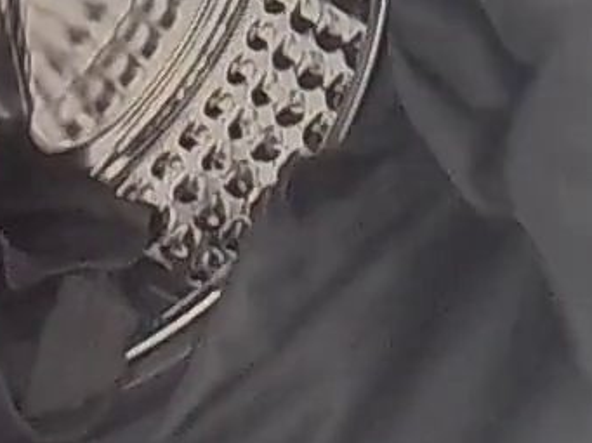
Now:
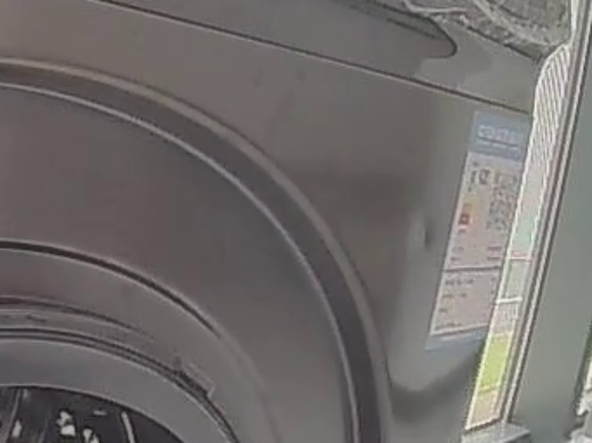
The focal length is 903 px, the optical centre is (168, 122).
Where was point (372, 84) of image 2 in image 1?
out of view
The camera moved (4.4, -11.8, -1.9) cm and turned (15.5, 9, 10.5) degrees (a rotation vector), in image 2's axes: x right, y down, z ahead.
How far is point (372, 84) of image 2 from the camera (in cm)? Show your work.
Same point in image 1: out of view, so can't triangulate
Estimated depth ≈ 32.4 cm
